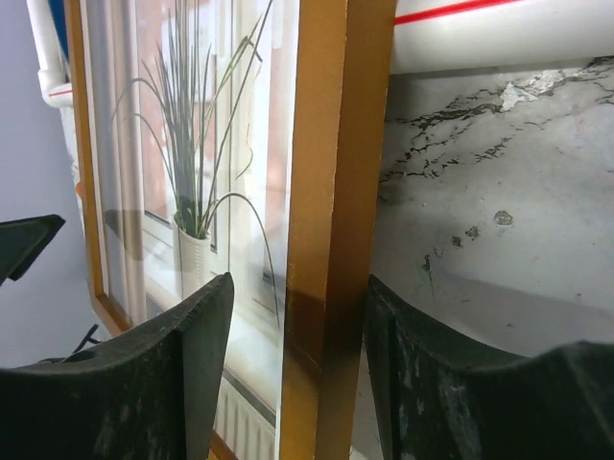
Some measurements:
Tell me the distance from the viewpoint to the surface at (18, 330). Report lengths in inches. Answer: 27.9 inches
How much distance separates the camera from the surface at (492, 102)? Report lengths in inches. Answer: 4.6 inches
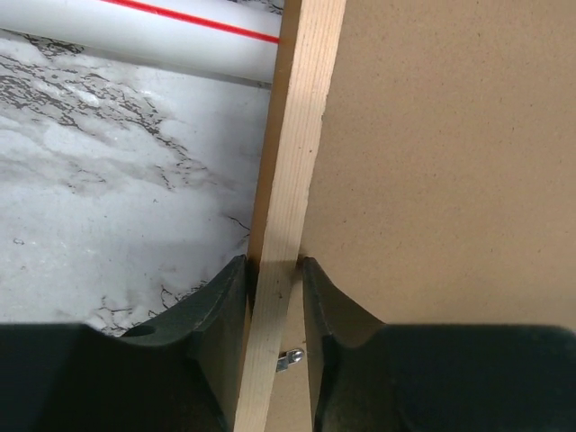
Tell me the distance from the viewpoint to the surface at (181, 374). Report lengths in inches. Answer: 2.2 inches
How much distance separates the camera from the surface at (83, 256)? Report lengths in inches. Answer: 5.7 inches
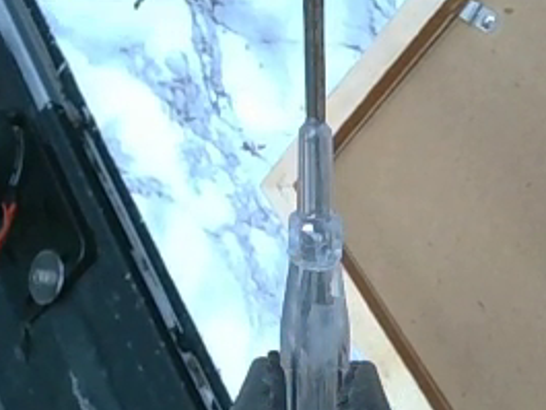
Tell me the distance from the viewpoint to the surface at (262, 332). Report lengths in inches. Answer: 14.3 inches
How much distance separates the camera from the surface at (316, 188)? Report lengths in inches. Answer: 5.0 inches
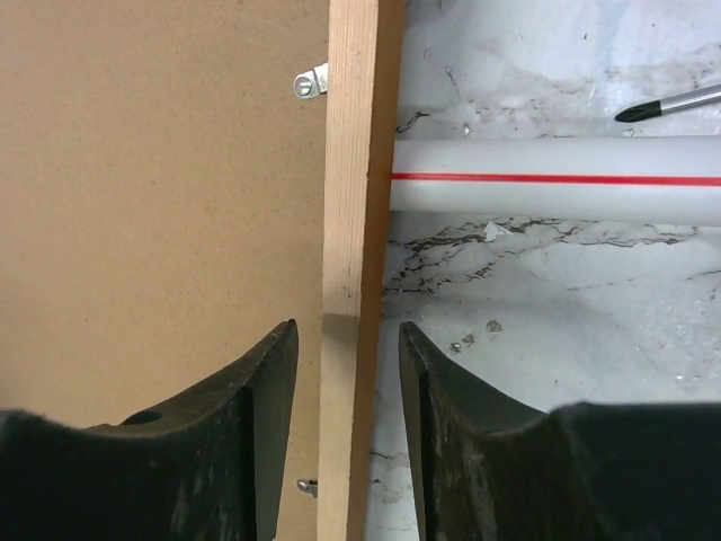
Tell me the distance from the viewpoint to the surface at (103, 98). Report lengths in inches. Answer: 7.4 inches
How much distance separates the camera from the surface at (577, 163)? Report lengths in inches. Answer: 5.0 inches
